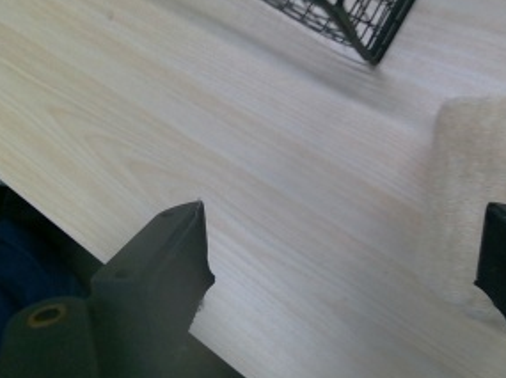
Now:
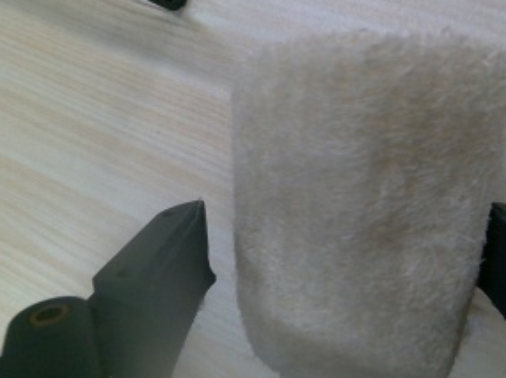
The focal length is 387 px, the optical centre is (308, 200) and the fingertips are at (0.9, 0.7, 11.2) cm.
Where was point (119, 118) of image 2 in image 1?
[313, 134]
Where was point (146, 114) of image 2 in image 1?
[334, 134]
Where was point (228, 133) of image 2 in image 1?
[398, 154]
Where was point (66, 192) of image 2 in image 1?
[258, 184]
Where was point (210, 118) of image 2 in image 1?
[385, 141]
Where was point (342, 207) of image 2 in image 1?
out of view
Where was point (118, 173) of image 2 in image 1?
[302, 173]
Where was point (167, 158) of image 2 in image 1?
[345, 167]
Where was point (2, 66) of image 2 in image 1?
[229, 89]
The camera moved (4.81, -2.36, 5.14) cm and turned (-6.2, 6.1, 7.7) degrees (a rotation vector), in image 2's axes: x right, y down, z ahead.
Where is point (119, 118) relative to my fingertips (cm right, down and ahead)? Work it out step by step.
In image 1: (313, 134)
Lens distortion: small
With the camera's turn undone = (313, 134) rotated by (6.2, -6.1, -7.7) degrees = (259, 92)
Shift in x = 259 - 119 = 140 px
Pixels from centre = 259 - 308 = -49 px
Depth = (focal length · move right - pixels from centre · move ahead) / shift = (387 · 4.81 - (-49) · 5.14) / 140 = (1861.47 - (-251.86)) / 140 = 2113.33 / 140 = 15.1 cm
Right of the camera = (x - centre x) · depth / focal length = (119 - 308) · 15.1 / 387 = -7.4 cm
Down from the camera = (y - centre y) · depth / focal length = (118 - 200) · 15.1 / 387 = -3.2 cm
Offset = (right, down, depth) - fingertips = (-7.4, -3.2, 15.1) - (0.9, 0.7, 11.2) = (-8.3, -3.9, 3.9) cm
Between the fingers? no
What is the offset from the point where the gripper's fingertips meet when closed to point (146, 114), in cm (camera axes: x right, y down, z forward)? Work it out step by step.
In image 1: (334, 134)
Lens distortion: small
With the camera's turn undone = (334, 134) rotated by (6.2, -6.1, -7.7) degrees = (281, 90)
Shift in x = 281 - 146 = 135 px
Pixels from centre = 281 - 308 = -27 px
Depth = (focal length · move right - pixels from centre · move ahead) / shift = (387 · 4.81 - (-27) · 5.14) / 135 = (1861.47 - (-138.78)) / 135 = 2000.25 / 135 = 14.8 cm
Right of the camera = (x - centre x) · depth / focal length = (146 - 308) · 14.8 / 387 = -6.2 cm
Down from the camera = (y - centre y) · depth / focal length = (114 - 200) · 14.8 / 387 = -3.3 cm
Offset = (right, down, depth) - fingertips = (-6.2, -3.3, 14.8) - (0.9, 0.7, 11.2) = (-7.1, -4.0, 3.6) cm
Between the fingers? no
